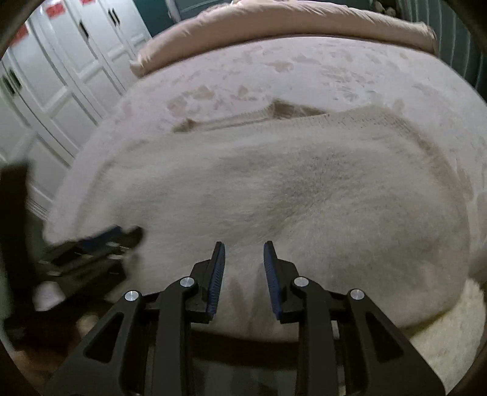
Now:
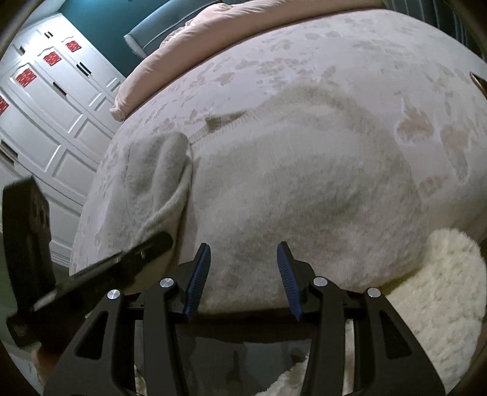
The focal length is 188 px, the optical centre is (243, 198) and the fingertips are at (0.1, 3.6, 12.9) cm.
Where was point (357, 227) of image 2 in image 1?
[433, 267]
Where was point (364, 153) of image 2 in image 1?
[445, 205]
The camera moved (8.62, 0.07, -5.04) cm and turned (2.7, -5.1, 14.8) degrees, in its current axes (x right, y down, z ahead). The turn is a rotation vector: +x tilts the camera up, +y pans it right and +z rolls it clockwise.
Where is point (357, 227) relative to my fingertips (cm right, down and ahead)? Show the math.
In image 1: (433, 267)
Lens distortion: too large to triangulate
Depth by eye ≈ 11.9 cm
Right of the camera ≈ 8.4 cm
Down from the camera ≈ 2.1 cm
Offset = (right, down, depth) - fingertips = (8.4, 2.1, 11.9) - (0.1, 3.6, 12.9) = (8.3, -1.5, -1.0) cm
Between the fingers? no
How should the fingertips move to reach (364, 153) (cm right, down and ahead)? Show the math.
In image 1: (445, 205)
Lens distortion: too large to triangulate
Depth by eye ≈ 13.8 cm
Right of the camera ≈ 10.8 cm
Down from the camera ≈ -4.0 cm
Offset = (right, down, depth) - fingertips = (10.8, -4.0, 13.8) - (0.1, 3.6, 12.9) = (10.7, -7.6, 0.9) cm
Between the fingers? no
